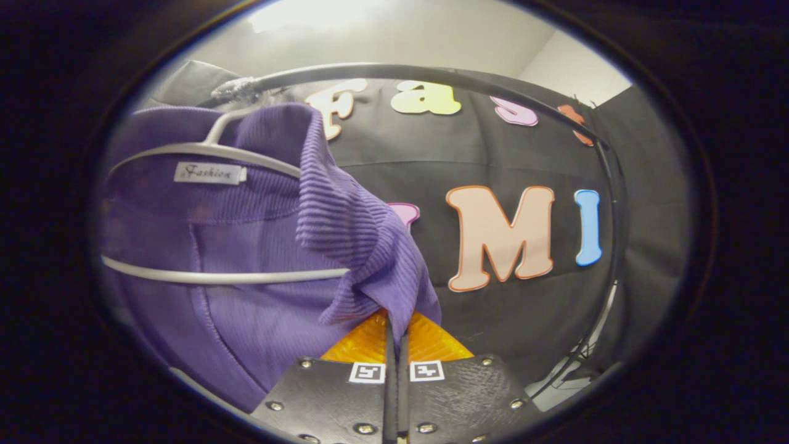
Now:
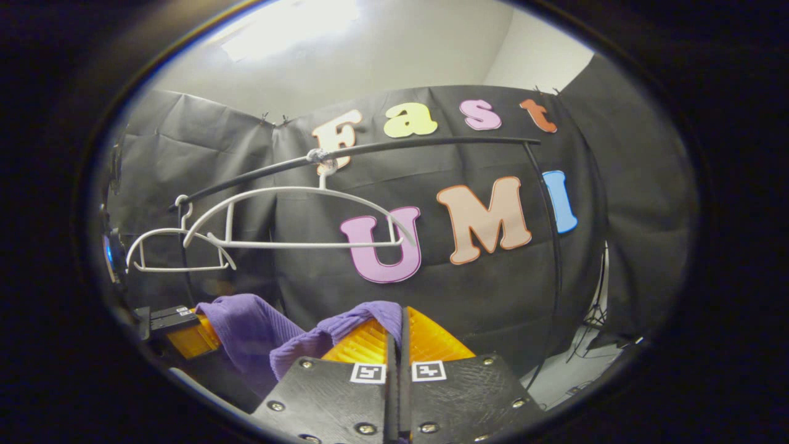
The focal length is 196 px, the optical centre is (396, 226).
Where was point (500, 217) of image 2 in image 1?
[524, 238]
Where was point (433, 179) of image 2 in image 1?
[444, 172]
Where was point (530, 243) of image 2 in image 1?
[548, 275]
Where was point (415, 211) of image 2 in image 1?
[413, 211]
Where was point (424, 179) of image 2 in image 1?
[432, 169]
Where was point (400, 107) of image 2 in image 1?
[417, 82]
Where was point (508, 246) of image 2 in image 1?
[524, 276]
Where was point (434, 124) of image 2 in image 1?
[456, 105]
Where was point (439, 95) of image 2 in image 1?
[466, 78]
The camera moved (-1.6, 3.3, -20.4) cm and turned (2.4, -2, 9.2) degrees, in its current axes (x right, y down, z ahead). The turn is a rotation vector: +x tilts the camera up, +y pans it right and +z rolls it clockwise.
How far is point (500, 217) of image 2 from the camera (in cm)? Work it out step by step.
Match in image 1: (524, 238)
Lens distortion: too large to triangulate
Depth ~ 64.8 cm
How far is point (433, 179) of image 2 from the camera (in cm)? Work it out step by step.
Match in image 1: (444, 172)
Lens distortion: too large to triangulate
Depth ~ 70.1 cm
